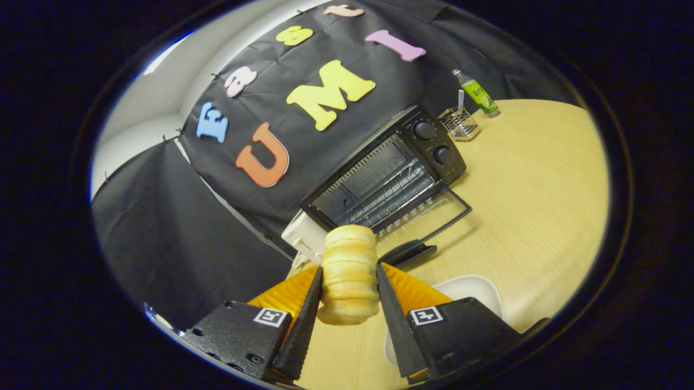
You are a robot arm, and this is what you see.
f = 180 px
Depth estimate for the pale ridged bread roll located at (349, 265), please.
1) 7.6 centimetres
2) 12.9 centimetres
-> 2
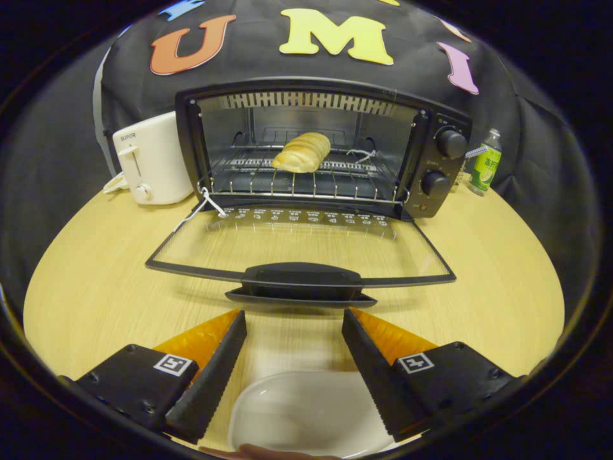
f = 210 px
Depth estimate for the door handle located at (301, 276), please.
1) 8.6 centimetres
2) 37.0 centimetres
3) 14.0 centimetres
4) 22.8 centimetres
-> 3
